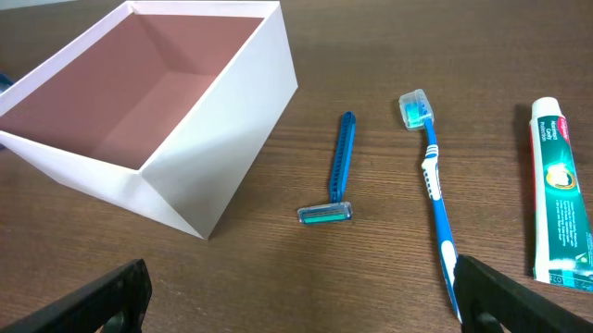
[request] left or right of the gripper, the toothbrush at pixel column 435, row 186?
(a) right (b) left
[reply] (a) right
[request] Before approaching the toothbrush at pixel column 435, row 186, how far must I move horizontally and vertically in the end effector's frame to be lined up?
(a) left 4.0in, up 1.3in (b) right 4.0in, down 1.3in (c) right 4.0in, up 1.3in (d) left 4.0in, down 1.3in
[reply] (b) right 4.0in, down 1.3in
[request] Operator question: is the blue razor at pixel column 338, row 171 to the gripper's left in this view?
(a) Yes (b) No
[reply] (b) No
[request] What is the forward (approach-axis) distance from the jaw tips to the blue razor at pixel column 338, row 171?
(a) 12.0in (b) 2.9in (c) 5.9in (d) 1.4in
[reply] (c) 5.9in
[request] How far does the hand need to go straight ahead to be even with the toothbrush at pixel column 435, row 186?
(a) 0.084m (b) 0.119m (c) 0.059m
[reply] (b) 0.119m
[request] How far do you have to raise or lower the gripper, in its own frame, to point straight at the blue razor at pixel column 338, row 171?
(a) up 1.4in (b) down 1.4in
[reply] (b) down 1.4in
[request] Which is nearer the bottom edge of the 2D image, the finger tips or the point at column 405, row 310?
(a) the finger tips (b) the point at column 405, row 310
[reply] (b) the point at column 405, row 310
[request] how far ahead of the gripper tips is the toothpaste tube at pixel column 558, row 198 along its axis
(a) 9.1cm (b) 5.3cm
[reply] (a) 9.1cm
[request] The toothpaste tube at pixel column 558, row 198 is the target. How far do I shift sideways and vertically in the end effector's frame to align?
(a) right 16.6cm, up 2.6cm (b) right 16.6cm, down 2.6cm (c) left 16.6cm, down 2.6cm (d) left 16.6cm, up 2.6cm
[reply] (b) right 16.6cm, down 2.6cm
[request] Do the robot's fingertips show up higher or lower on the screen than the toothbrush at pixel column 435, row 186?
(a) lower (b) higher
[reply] (a) lower
